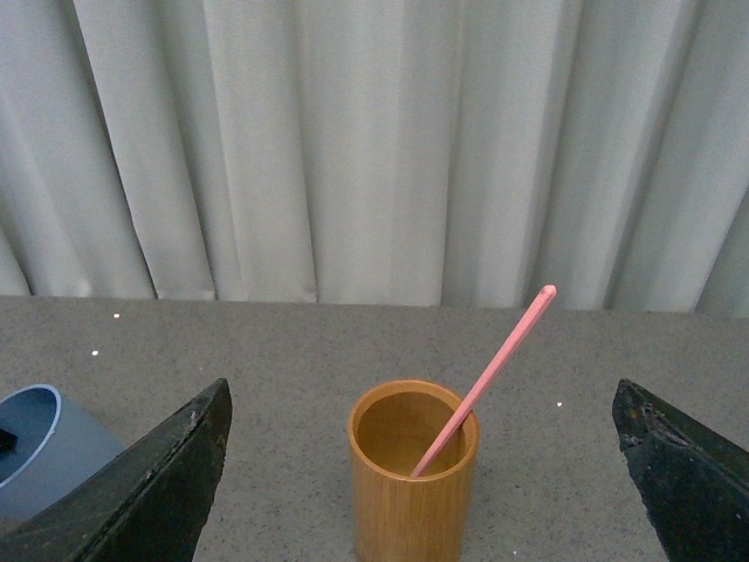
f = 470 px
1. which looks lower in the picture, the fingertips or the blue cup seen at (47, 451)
The blue cup seen at (47, 451) is lower in the picture.
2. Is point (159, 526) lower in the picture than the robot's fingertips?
Yes.
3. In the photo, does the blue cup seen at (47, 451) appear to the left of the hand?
yes
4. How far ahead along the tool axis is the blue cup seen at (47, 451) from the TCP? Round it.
Around 0.14m forward.
